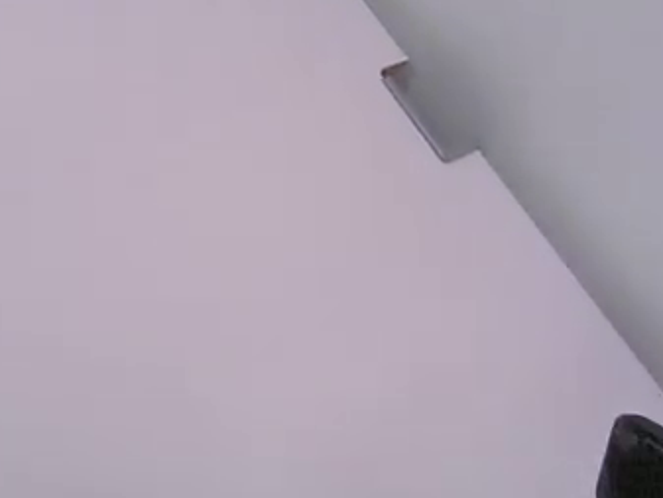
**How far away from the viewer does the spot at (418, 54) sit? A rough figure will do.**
48 cm, roughly.

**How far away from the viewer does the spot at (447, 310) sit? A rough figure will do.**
38 cm, roughly.

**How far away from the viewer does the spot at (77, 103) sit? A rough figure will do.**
33 cm, roughly.

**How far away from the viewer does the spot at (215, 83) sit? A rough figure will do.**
38 cm, roughly.

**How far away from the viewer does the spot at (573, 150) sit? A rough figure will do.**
44 cm, roughly.

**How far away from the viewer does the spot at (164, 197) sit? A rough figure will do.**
33 cm, roughly.

